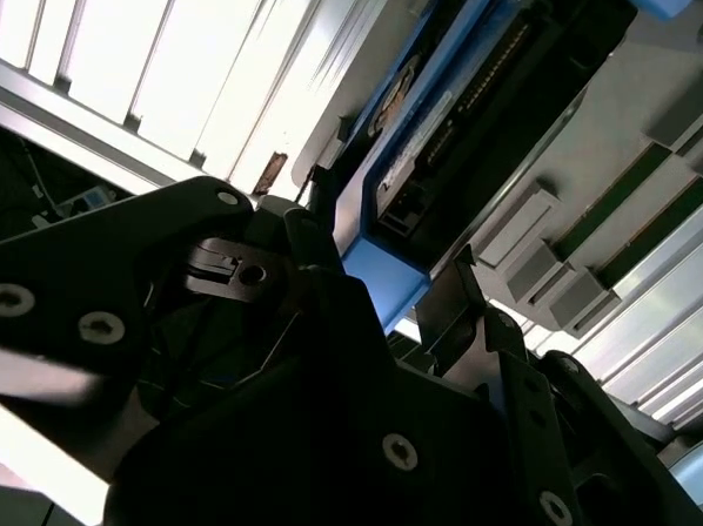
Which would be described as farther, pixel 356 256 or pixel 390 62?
pixel 390 62

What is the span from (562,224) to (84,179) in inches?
46.38

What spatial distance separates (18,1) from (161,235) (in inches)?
9.01

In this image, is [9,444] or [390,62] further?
[390,62]

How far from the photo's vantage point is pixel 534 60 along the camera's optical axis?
0.092m

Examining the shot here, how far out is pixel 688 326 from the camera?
31.5 cm

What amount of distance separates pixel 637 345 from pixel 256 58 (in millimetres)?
309

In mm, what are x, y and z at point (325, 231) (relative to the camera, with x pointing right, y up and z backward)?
(-7, 8, -115)

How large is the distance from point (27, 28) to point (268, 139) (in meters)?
0.132

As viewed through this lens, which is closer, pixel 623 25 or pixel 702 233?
pixel 623 25

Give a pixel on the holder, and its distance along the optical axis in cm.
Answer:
(630, 132), 24.2 cm

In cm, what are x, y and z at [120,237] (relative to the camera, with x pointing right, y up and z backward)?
(-4.0, 0.4, -8.0)

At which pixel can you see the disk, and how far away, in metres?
(442, 132), 0.103 metres

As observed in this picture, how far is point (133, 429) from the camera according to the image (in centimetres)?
6.4

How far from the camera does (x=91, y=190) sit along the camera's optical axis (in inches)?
44.75

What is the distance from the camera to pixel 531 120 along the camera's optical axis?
0.098 metres

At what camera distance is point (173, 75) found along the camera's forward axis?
0.242 meters

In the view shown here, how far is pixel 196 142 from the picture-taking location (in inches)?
10.25

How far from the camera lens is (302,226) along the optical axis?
0.112 metres
